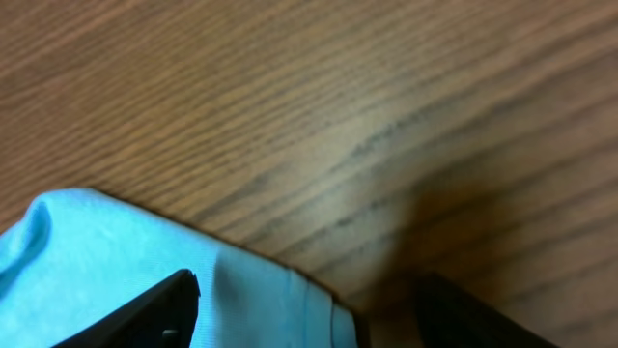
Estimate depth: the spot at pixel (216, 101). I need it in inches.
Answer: 4.8
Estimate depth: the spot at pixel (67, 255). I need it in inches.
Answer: 5.2
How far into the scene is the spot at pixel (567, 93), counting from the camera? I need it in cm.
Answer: 9.1
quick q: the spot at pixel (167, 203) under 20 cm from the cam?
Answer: Yes.
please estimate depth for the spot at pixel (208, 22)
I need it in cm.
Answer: 12.4
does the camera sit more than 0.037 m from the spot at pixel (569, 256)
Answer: Yes.
